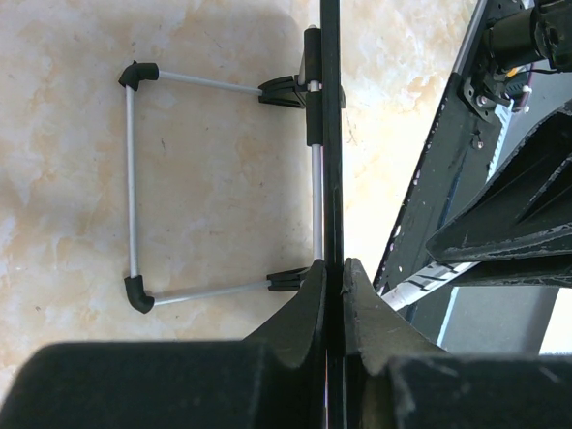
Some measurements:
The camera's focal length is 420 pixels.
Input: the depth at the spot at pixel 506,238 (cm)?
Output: Roughly 15 cm from the viewpoint.
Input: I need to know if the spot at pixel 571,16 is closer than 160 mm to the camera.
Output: no
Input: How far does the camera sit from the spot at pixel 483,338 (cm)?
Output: Close to 51 cm.
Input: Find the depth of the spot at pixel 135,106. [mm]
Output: Approximately 281 mm.
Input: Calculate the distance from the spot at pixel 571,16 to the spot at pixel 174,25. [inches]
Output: Best guess: 15 in.
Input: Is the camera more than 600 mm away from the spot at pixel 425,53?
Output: no
